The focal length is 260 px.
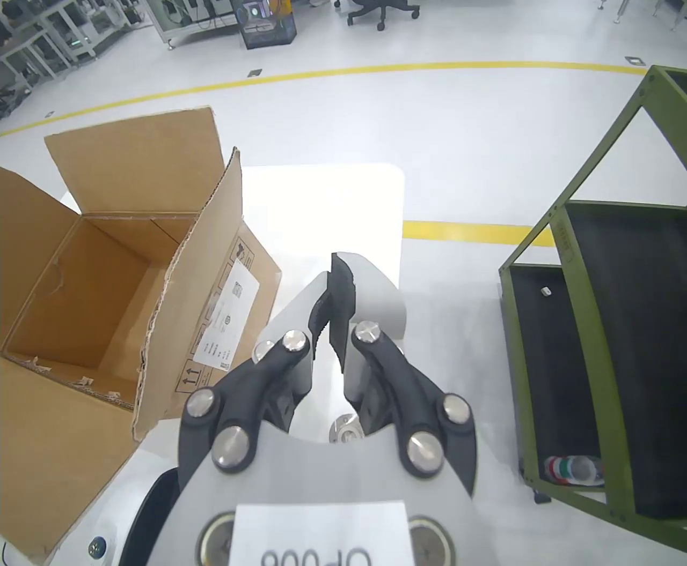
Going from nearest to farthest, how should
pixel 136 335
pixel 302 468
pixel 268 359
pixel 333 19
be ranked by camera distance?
pixel 302 468
pixel 268 359
pixel 136 335
pixel 333 19

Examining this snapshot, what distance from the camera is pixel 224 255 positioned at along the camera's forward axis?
28.9 centimetres

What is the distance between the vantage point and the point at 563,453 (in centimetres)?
63.9

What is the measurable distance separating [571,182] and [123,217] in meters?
0.921

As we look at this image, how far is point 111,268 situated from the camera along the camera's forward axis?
457mm

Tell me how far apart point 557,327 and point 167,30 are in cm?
408.8

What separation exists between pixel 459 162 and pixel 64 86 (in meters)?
4.613

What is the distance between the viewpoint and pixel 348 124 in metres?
1.635

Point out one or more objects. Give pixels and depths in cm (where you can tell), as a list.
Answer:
- bottle [574, 468]: 54.1 cm
- small round metal flange [343, 429]
- green cart [590, 322]: 47.6 cm
- box [108, 279]: 45.2 cm

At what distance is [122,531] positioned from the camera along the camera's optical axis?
21.15 inches

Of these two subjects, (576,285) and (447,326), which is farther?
(447,326)

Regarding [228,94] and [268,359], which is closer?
[268,359]

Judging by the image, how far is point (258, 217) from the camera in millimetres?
500

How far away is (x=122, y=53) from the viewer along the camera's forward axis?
3.007m

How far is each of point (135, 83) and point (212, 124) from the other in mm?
3403

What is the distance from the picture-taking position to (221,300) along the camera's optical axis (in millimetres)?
306

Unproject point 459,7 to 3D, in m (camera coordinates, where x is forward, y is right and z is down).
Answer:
(2.349, 1.319, -2.761)

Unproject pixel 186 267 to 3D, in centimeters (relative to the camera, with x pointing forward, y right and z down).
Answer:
(19.5, -11.1, -0.6)
